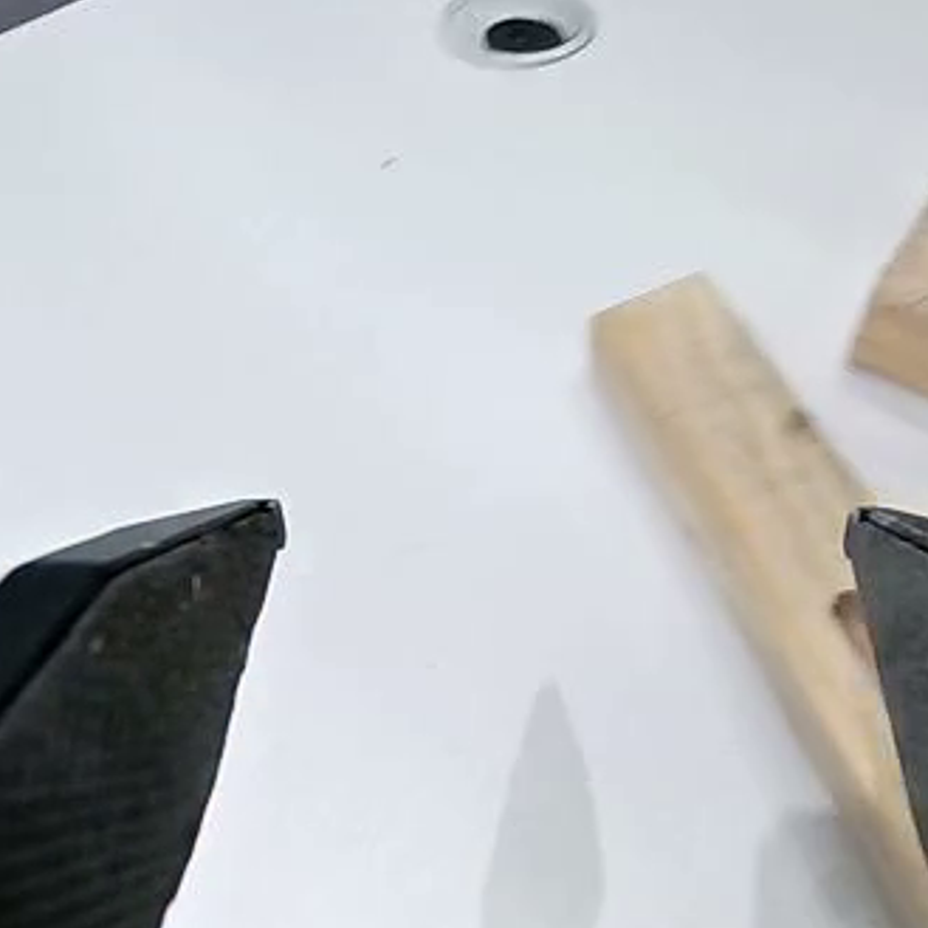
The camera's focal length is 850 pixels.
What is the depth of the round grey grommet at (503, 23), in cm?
35.2
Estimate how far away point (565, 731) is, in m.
0.186
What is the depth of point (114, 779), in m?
0.067
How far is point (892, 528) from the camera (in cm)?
9.0
